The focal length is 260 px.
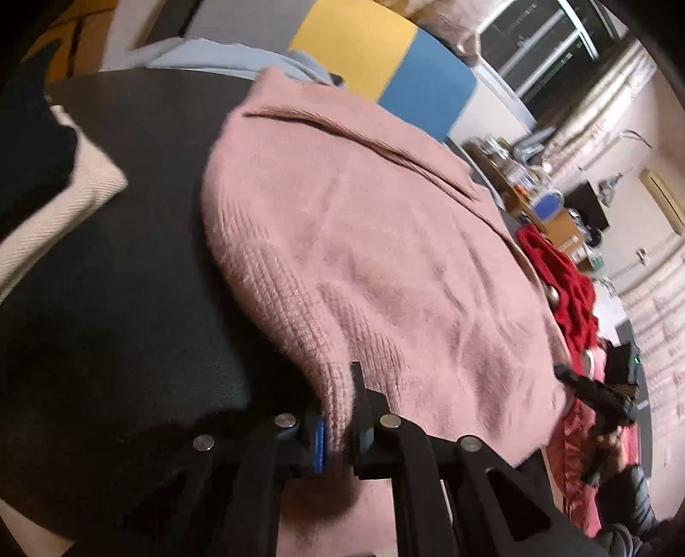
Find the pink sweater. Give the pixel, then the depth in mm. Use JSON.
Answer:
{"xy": [363, 239], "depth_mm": 186}

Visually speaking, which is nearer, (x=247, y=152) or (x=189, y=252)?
(x=189, y=252)

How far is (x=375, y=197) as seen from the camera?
22.8cm

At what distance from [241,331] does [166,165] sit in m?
0.144

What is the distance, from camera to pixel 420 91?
79.9cm

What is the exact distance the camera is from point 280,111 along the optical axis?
0.737 feet

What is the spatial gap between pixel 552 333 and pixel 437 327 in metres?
0.285

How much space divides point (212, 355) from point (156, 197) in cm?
11.2

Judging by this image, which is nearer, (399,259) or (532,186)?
(399,259)

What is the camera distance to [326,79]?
62.5 cm

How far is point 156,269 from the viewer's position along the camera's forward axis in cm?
11.4

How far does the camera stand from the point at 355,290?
0.155m

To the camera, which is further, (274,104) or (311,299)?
(274,104)

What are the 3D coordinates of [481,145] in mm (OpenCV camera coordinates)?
(876, -914, 1225)

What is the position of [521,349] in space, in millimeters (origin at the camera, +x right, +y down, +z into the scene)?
(195, 57, 225)

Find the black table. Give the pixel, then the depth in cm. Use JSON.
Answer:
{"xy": [128, 299], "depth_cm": 9.8}

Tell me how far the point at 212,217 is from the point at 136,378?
0.094m

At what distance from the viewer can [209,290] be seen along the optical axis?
0.125 metres

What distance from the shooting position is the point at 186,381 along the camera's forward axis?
0.099 metres
